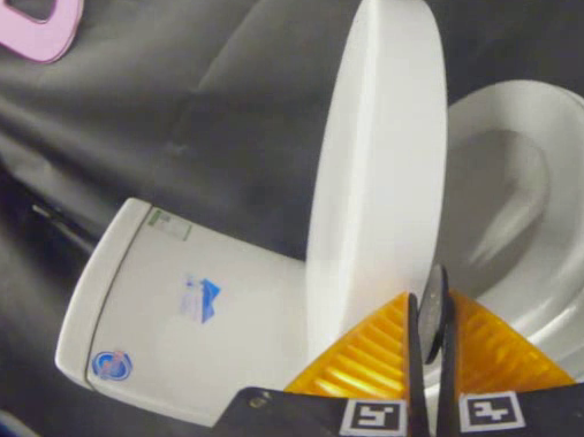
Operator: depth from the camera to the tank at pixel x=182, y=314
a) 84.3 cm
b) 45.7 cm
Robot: b
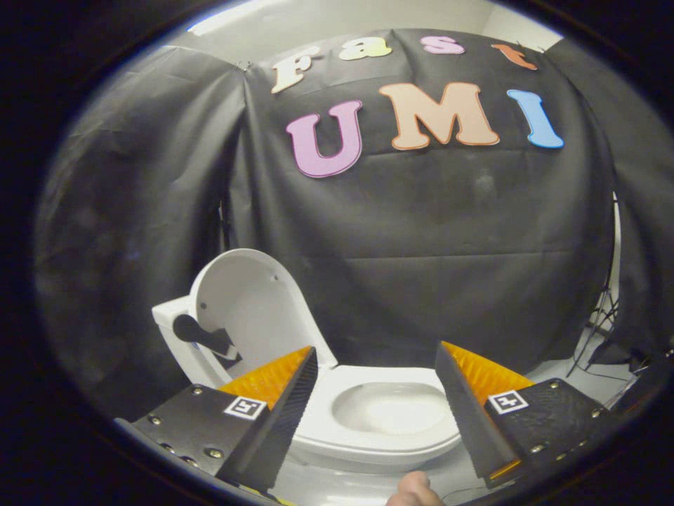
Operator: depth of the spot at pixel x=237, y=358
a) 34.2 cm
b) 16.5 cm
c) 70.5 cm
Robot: a
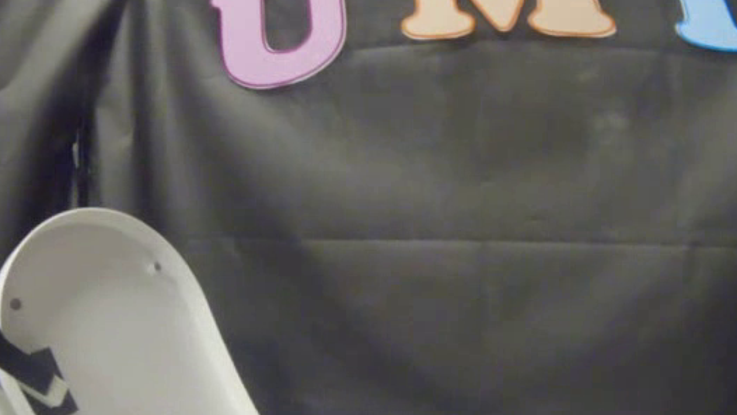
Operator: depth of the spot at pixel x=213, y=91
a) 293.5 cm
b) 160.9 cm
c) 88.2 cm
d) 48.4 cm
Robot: c
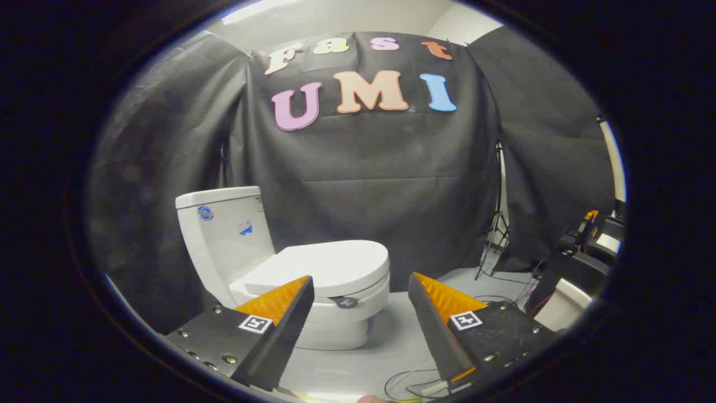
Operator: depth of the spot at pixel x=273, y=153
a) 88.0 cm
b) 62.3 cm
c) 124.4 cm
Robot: a
